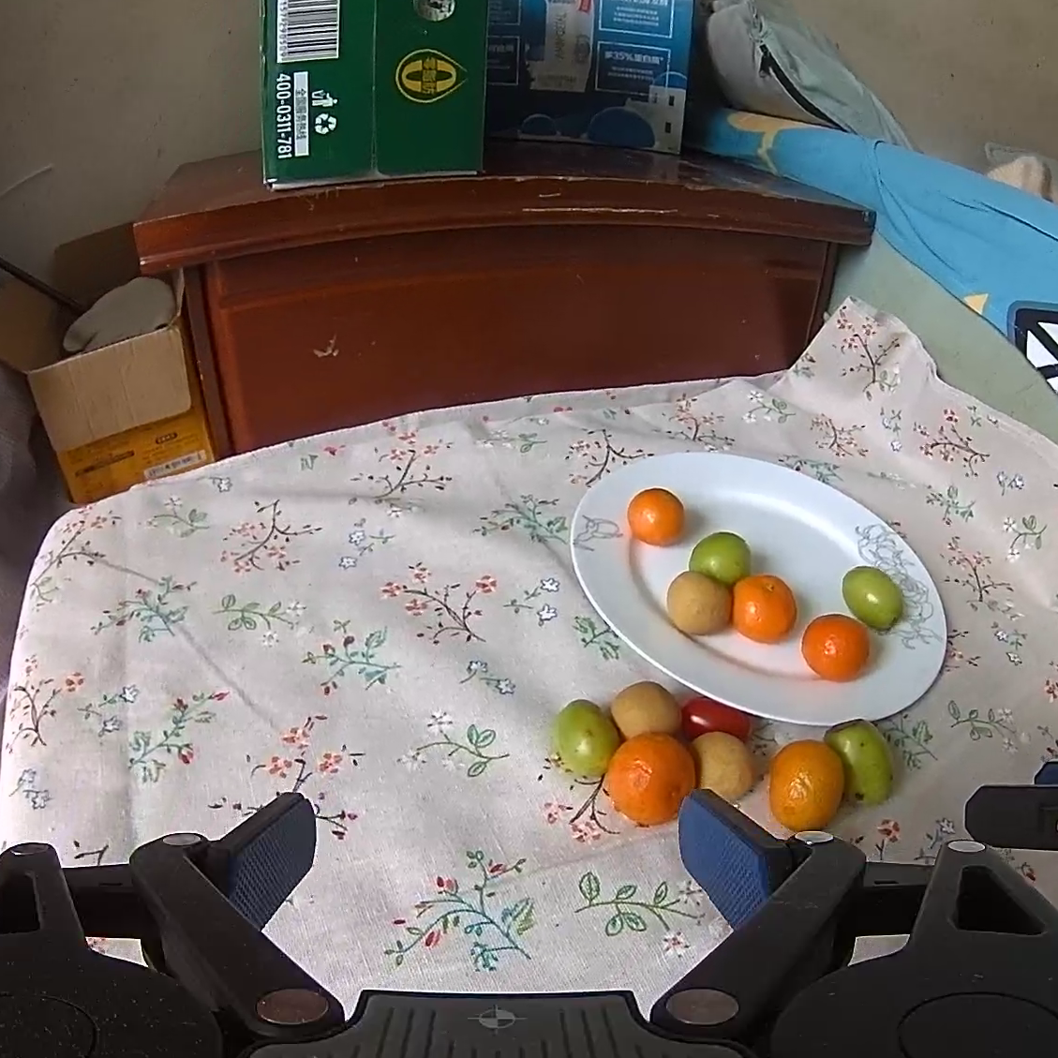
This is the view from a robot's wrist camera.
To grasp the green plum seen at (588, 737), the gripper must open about 0.03 m.
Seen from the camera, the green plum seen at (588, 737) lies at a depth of 0.25 m.
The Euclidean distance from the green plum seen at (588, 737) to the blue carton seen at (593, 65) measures 0.57 m.
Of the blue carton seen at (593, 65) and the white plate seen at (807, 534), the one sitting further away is the blue carton.
